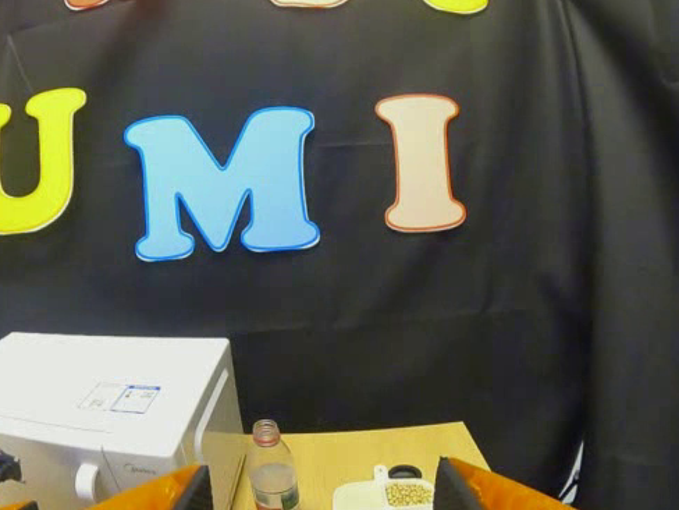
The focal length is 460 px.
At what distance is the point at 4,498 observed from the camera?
1.169ft

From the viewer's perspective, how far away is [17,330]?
0.728 meters

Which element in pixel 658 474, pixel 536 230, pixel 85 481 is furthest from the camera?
pixel 536 230

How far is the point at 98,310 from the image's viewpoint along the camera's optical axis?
2.498 ft

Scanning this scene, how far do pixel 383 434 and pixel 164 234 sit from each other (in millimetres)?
566

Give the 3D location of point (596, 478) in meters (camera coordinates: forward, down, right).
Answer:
(0.652, 0.471, 0.504)

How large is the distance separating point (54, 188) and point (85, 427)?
543 millimetres

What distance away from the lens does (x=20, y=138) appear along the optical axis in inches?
26.18

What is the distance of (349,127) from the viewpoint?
77.9 cm

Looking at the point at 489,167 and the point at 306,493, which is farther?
the point at 489,167

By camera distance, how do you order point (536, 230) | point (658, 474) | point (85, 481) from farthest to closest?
point (536, 230) → point (658, 474) → point (85, 481)

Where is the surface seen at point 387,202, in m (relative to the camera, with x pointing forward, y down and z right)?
(0.811, -0.109, 0.088)

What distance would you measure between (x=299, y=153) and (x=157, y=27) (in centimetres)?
39.5

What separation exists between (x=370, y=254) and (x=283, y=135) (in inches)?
11.48

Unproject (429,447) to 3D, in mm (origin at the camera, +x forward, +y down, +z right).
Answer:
(686, 369, 157)

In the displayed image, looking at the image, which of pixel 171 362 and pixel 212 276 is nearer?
pixel 171 362

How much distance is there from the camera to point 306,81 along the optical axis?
2.472 ft

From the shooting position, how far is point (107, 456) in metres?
0.347

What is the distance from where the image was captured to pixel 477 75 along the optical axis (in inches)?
31.03

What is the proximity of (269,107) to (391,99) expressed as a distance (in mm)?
223

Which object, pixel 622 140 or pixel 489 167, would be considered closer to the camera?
pixel 622 140

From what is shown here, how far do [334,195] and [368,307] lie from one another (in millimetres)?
244

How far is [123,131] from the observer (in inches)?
28.00
